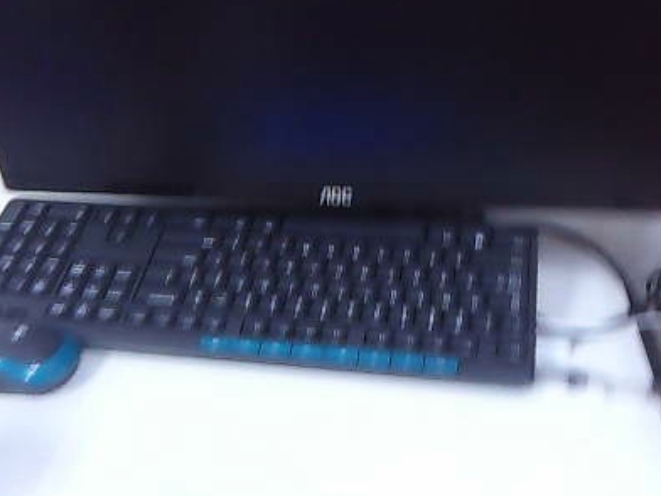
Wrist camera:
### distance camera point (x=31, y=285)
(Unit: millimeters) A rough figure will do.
594 mm.

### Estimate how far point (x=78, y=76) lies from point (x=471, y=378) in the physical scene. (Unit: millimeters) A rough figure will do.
349 mm.

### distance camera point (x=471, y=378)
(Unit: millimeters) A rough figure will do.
500 mm.

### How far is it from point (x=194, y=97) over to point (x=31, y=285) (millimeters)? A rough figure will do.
198 mm.

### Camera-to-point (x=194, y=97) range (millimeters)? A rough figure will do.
547 mm.

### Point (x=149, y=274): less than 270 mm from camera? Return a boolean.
False

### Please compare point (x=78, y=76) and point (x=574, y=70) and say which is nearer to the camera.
Point (x=574, y=70).

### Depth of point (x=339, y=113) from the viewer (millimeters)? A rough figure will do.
531 mm.

